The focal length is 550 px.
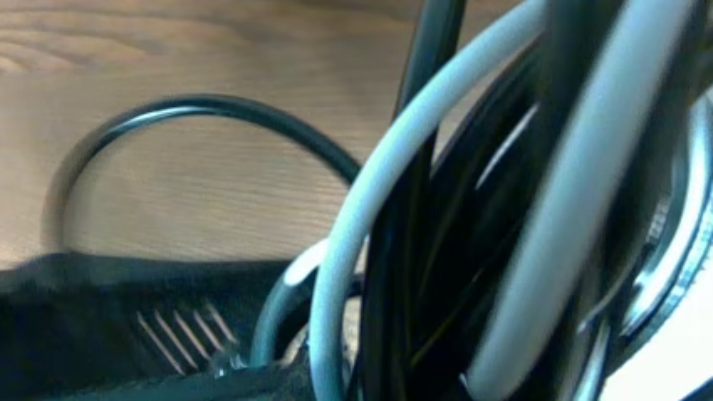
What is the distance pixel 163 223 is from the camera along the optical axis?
0.374 metres

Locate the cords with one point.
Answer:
(603,153)

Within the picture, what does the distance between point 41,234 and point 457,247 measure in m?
0.505

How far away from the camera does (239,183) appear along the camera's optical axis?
0.315 meters

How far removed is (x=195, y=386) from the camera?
0.097 metres

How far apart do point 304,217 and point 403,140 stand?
0.707ft

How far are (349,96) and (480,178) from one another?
0.544 ft

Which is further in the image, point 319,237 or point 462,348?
point 319,237

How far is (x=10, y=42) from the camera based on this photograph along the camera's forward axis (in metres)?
0.418

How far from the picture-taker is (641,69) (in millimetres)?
70

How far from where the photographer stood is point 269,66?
272 millimetres

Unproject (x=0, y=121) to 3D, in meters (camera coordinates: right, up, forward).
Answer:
(-0.311, 0.069, 0.471)

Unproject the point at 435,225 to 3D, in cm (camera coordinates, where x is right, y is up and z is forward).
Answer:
(1.3, -0.4, 9.0)

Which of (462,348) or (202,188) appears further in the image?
(202,188)

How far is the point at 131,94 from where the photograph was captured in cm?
34.7

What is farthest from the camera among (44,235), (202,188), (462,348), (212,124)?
(44,235)

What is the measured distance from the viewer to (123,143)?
371 mm

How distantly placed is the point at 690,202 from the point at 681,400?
8.2 centimetres
